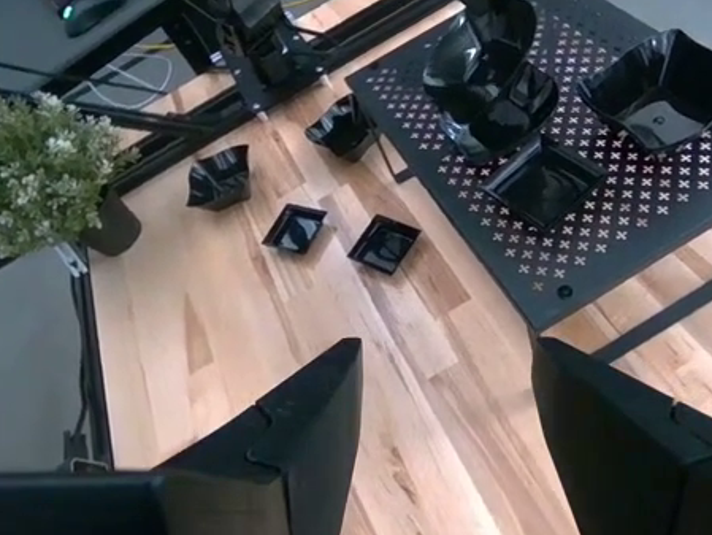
i need the depth for the point at <178, 72>
[A] 1.474 metres
[B] 2.401 metres
B
Is the point at <203, 323> more than 0.4 metres from where the picture was taken?
[A] Yes
[B] No
A
Is it the case that the point at <468, 127> is closer to the camera than the point at <620, 480>?
[A] Yes
[B] No
B
distance from camera to the point at <698, 178>?
[A] 1.254 metres
[B] 0.158 metres
[C] 0.629 metres
[D] 0.316 metres
D
distance camera the point at <294, 199>
[A] 0.465 metres
[B] 0.665 metres
B
